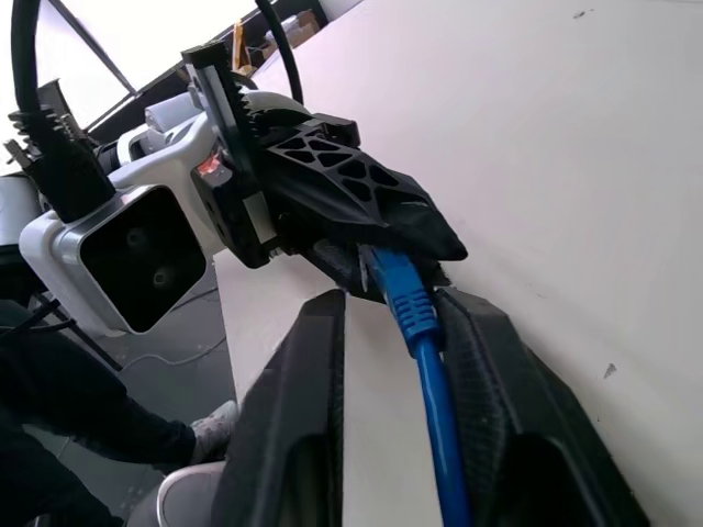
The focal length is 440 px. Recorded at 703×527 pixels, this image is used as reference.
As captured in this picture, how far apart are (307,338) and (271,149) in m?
0.09

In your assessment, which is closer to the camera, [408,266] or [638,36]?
[408,266]

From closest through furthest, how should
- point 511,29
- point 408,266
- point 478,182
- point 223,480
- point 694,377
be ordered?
1. point 223,480
2. point 408,266
3. point 694,377
4. point 478,182
5. point 511,29

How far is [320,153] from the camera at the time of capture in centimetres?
13.6

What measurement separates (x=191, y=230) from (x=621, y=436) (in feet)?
0.58

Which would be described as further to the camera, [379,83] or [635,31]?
[379,83]

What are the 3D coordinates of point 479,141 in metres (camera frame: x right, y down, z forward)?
(0.089, -0.082, 0.284)

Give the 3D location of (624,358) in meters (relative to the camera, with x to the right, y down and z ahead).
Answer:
(0.107, 0.036, 0.163)

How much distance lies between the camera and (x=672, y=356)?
0.514 feet

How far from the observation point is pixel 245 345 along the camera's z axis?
0.28m

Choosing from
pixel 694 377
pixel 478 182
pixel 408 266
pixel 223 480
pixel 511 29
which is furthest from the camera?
pixel 511 29

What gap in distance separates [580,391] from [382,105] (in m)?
0.30

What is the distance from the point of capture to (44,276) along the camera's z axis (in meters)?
0.15

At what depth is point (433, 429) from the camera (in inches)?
3.06

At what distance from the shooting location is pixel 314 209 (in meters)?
0.12

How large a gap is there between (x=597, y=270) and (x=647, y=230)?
0.098 feet

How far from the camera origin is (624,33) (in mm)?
285

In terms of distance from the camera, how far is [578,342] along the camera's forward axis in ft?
0.57

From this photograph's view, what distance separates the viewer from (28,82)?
0.13m

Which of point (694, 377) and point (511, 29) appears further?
point (511, 29)

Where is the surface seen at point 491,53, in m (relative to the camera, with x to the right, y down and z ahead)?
(0.121, -0.175, 0.353)

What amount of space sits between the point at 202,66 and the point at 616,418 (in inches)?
7.19

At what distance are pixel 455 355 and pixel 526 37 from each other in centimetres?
35.1
